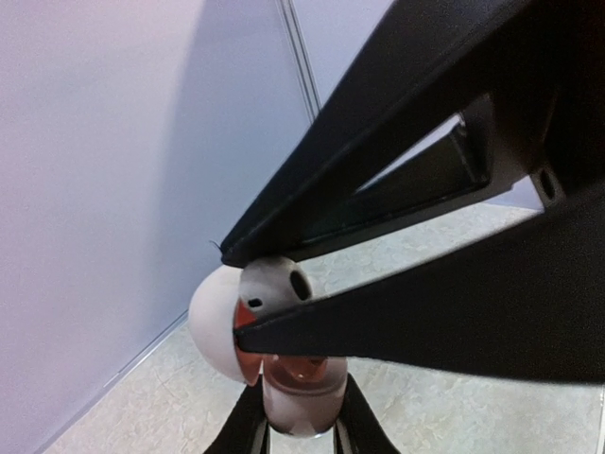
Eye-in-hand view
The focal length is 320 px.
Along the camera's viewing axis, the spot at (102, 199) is 19.0 inches out.
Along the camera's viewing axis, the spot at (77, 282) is 18.0 inches out.
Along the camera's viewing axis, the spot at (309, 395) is 2.4 inches out.
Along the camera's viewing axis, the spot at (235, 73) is 26.2 inches out.
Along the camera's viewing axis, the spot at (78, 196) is 17.6 inches out.
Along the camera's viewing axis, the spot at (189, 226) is 24.9 inches out.
